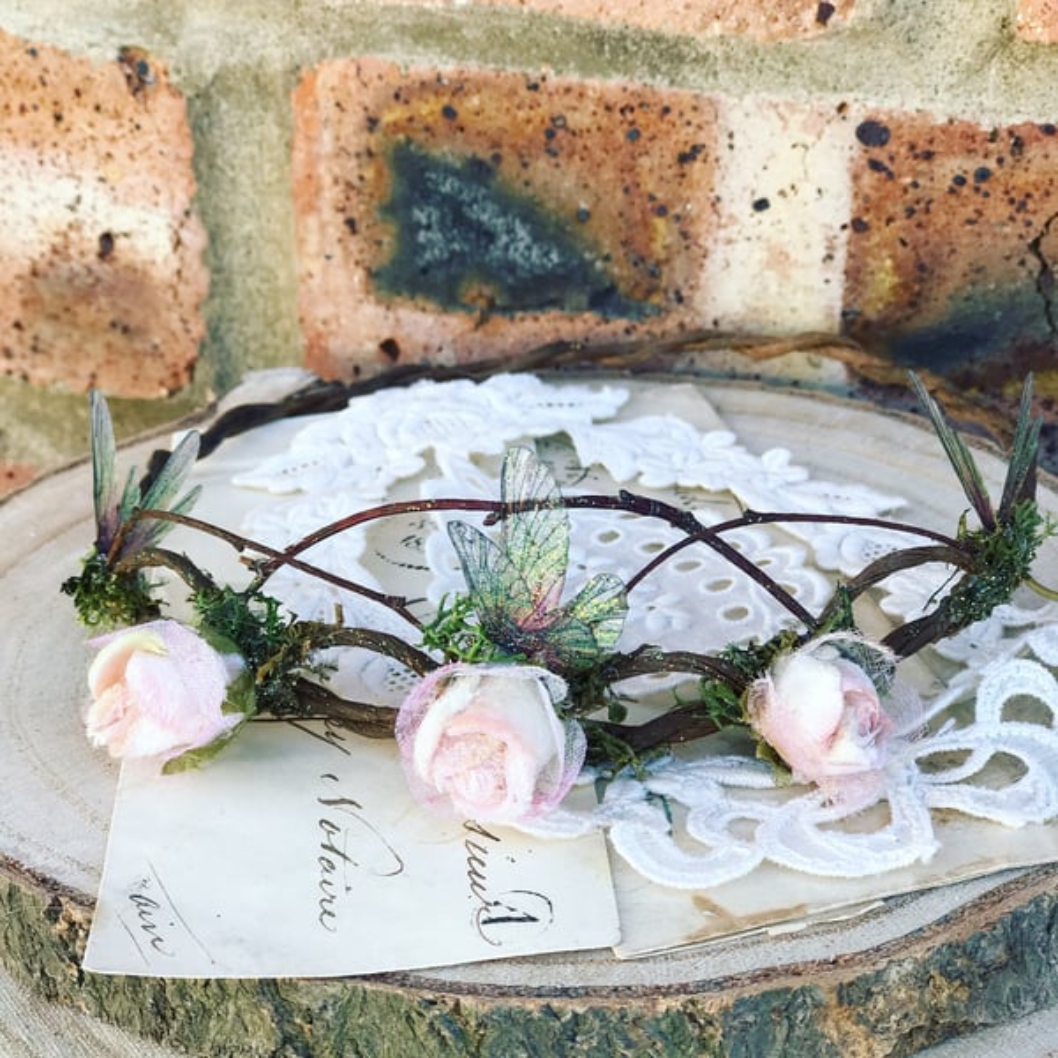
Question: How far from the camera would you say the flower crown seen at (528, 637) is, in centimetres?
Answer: 40.3 centimetres.

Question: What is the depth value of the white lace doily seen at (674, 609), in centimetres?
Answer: 47.3 centimetres.

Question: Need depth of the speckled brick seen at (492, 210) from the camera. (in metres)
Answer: 0.577 metres.

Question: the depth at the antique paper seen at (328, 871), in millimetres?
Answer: 405 millimetres.

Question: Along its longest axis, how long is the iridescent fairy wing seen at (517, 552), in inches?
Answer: 1.3 inches.

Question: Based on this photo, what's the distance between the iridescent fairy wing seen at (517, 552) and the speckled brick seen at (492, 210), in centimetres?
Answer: 19.3 centimetres.

